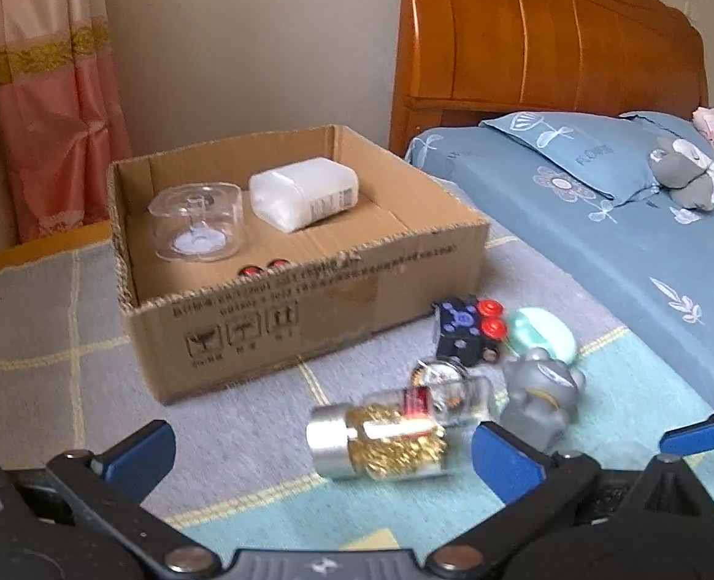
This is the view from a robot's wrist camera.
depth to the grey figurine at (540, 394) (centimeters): 24.7
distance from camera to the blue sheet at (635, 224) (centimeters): 80.5
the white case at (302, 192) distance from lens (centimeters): 39.5
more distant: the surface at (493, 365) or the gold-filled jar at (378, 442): surface at (493, 365)
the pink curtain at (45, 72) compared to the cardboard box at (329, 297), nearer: cardboard box
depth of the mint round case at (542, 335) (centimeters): 31.3
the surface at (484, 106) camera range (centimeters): 112.9
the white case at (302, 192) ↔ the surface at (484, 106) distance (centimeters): 92.7
